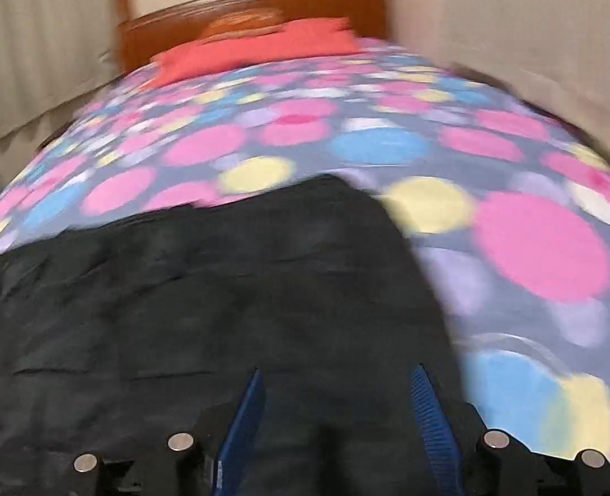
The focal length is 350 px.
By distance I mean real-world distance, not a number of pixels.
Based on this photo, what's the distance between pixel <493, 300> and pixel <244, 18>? Around 1499mm, point to point.
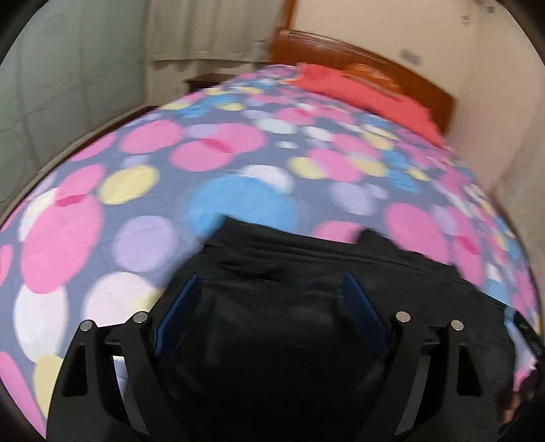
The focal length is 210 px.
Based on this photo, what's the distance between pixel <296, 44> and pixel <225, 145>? Around 1321mm, point to point.
